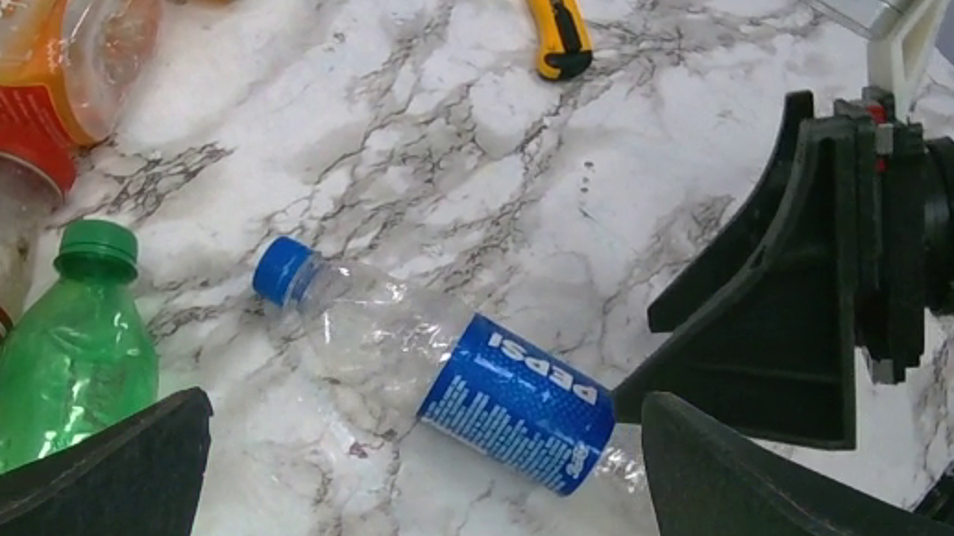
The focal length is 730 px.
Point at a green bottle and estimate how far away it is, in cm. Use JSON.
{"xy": [74, 368], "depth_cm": 26.3}
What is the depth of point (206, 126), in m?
0.379
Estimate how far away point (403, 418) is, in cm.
34.9
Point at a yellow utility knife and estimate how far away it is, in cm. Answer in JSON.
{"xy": [564, 41], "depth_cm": 45.0}
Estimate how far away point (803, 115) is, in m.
0.297
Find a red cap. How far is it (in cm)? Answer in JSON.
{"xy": [30, 146], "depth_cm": 30.9}
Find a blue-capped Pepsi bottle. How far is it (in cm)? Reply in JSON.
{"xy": [403, 344], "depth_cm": 33.5}
